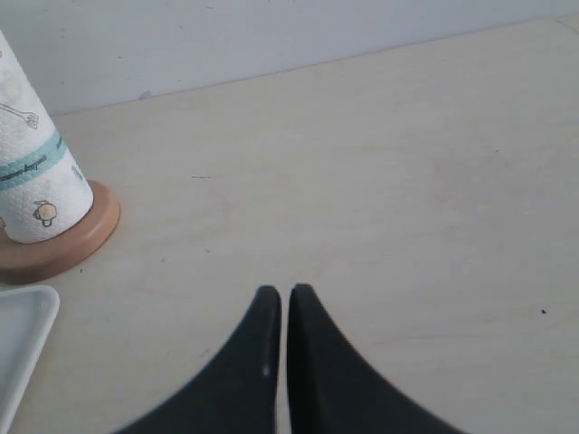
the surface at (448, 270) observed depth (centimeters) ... 32.0
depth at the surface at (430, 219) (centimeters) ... 36.3
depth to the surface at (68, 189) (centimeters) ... 40.4
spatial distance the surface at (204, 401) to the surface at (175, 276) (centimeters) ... 31.4
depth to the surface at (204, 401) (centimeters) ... 6.6
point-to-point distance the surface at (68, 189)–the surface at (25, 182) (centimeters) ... 3.6
